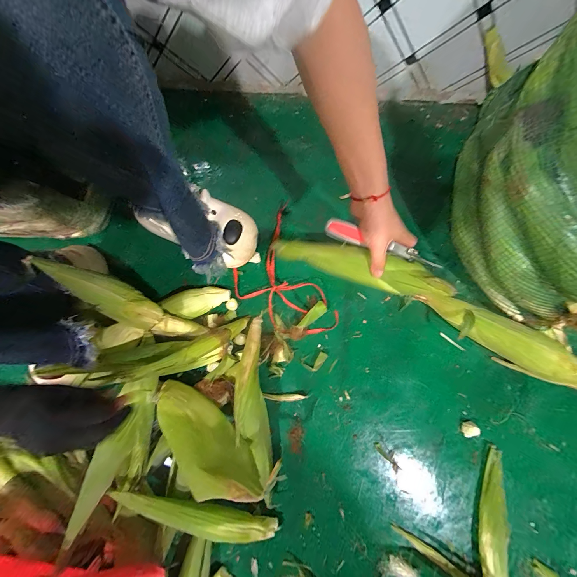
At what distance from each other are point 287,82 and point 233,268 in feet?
1.405

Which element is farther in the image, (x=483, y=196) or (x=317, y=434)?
(x=317, y=434)

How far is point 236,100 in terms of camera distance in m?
0.606

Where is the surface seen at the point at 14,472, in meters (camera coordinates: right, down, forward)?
(-0.436, 0.292, 0.415)

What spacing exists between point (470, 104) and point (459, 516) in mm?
832

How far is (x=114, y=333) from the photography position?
1.407 feet

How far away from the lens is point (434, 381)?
492 millimetres

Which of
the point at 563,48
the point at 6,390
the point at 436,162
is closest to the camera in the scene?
the point at 6,390

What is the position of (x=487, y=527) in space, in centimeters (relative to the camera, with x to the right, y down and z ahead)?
(32.6, 39.1, 42.7)

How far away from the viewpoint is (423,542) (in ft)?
1.451

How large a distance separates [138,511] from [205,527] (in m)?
0.102

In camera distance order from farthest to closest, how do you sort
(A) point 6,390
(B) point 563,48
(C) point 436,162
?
(C) point 436,162
(B) point 563,48
(A) point 6,390

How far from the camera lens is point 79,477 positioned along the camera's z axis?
422mm

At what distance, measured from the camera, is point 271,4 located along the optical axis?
0.643ft

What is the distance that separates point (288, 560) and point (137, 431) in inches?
13.24

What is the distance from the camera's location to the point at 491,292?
1.574 ft

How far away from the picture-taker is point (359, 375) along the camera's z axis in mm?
495

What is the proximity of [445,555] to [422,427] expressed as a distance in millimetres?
197

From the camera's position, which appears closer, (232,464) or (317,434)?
(232,464)

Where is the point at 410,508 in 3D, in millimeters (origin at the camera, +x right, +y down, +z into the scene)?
(213, 385, 457)

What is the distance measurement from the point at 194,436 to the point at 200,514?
13.1cm

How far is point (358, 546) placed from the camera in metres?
0.440

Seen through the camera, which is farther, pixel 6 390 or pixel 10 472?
pixel 10 472
